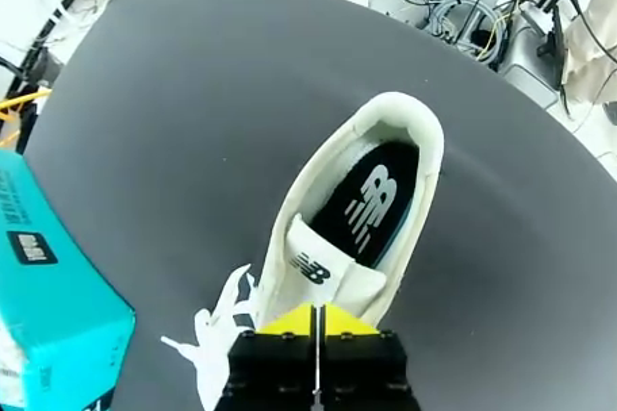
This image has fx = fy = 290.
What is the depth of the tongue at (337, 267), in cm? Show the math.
Physical span ≈ 4.6 cm
Opposite edges: (289, 263), (379, 272)
Span in the image = √((379 − 289)² + (272 − 263)²) = 90 px
Distance = focal length × physical span / span in the image = 290 × 4.6 / 90 = 14.8 cm
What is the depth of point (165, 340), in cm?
23.2
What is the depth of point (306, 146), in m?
0.246
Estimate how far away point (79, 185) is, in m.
0.265
